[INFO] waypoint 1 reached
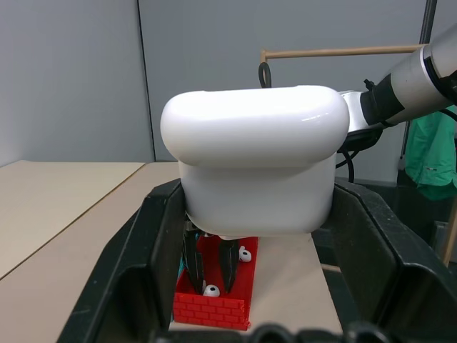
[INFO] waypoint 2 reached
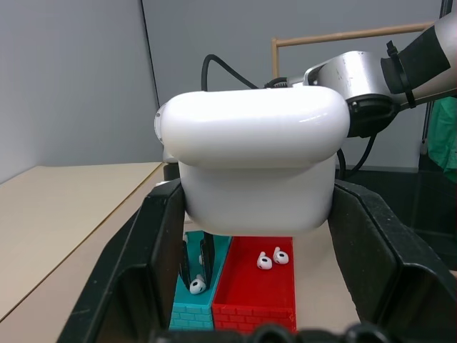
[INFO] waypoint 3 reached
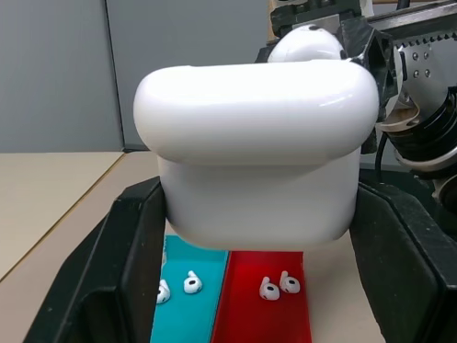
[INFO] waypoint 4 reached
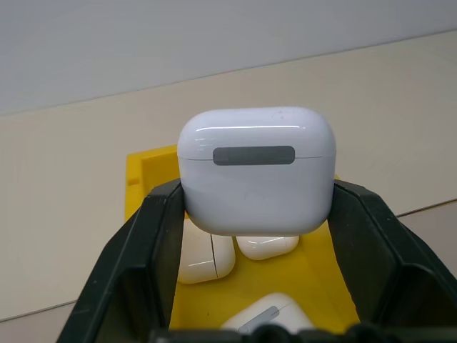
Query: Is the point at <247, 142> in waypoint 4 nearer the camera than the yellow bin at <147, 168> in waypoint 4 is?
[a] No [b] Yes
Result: b
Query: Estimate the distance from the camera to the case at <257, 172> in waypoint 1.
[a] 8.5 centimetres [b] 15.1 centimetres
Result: a
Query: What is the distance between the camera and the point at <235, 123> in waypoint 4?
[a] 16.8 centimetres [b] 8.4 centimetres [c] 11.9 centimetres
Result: b
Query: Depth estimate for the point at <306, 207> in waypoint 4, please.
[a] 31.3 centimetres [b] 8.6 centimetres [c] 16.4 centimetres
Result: b
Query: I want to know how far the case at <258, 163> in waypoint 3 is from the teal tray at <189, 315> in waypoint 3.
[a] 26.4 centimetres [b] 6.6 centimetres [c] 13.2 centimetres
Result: a
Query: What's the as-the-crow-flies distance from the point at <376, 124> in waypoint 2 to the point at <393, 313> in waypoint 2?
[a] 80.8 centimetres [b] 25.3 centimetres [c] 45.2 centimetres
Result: b
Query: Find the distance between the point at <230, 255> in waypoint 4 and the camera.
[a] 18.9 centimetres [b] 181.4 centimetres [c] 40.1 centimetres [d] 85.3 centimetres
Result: a
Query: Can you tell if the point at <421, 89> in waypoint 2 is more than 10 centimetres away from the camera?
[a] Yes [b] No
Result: a
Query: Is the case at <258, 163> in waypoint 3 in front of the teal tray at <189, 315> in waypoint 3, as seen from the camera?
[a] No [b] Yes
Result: b
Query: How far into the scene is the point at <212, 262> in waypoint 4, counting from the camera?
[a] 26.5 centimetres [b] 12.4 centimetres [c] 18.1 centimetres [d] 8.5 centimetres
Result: c
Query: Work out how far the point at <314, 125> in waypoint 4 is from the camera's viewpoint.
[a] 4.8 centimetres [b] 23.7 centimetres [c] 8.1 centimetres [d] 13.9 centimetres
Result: c
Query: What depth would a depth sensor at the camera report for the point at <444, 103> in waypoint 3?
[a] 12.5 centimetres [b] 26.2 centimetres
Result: b
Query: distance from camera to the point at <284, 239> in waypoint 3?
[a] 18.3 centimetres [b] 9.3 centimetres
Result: b
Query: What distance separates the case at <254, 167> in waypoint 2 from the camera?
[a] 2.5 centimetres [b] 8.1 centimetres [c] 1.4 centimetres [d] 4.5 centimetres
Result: b
